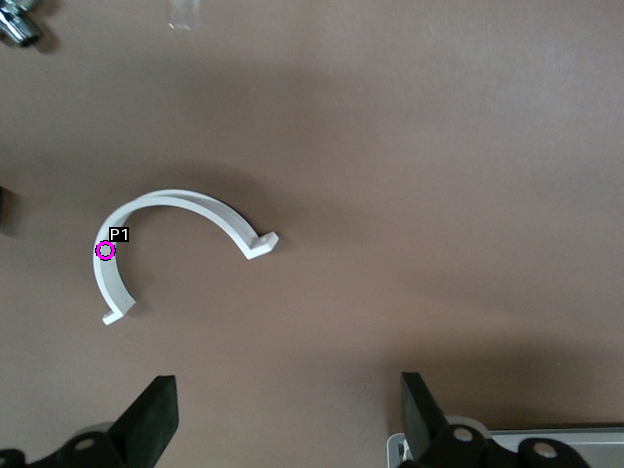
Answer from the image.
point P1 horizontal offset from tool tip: left 19 cm
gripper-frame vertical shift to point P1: up 3 cm
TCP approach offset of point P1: 19 cm
